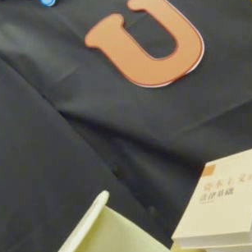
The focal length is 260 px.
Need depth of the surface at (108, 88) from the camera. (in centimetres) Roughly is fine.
92 cm
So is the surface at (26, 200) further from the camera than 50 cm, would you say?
yes
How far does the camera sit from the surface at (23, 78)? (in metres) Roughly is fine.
1.04 m
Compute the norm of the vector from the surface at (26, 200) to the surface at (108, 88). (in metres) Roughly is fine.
0.52 m
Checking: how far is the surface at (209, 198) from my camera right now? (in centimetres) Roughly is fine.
54 cm
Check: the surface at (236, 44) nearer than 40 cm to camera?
no
